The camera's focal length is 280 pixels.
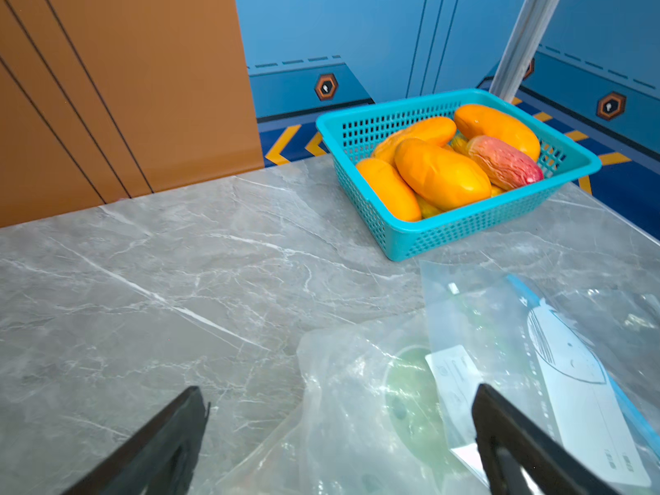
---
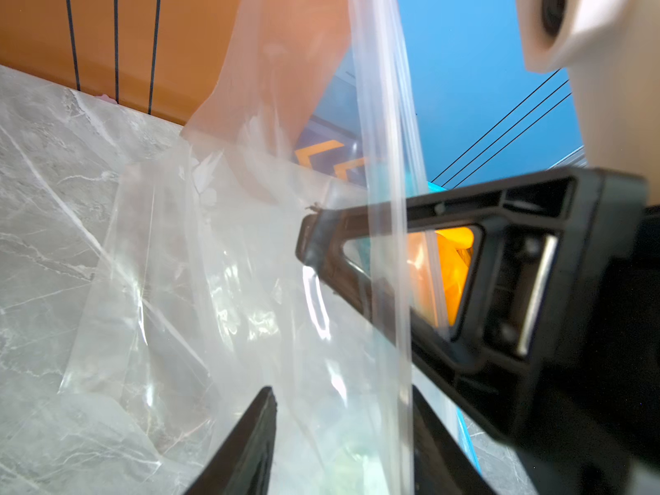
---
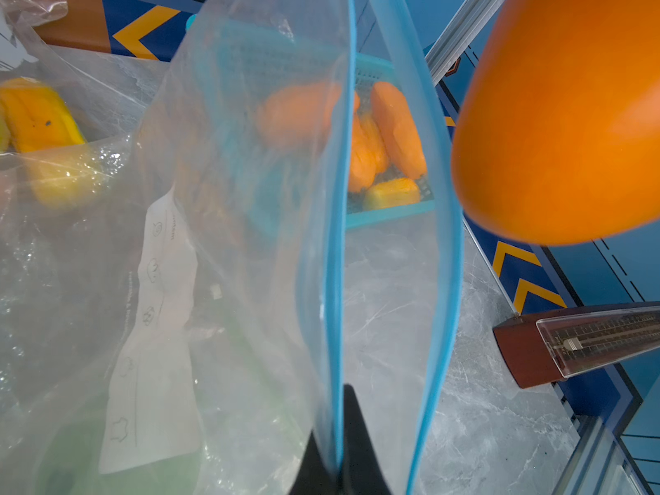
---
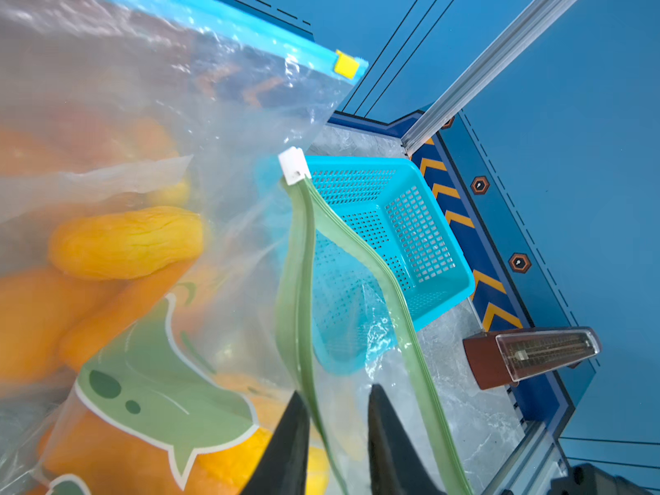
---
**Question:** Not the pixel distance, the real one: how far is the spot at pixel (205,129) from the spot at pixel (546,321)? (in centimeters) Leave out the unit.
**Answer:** 72.7

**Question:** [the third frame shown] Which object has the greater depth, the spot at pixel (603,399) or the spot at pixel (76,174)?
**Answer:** spot at pixel (603,399)

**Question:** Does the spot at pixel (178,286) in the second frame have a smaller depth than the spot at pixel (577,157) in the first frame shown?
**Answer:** yes

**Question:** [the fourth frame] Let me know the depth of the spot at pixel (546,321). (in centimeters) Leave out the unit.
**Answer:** 59.0

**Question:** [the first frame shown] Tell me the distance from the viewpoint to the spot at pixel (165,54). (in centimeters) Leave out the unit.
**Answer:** 38.2

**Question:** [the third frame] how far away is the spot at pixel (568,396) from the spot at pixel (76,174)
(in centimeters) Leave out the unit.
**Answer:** 82.0

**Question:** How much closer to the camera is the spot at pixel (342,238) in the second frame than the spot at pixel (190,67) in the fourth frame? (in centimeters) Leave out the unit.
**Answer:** 2.7

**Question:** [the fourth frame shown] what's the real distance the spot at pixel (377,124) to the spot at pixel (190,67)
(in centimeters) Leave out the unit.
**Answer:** 67.2

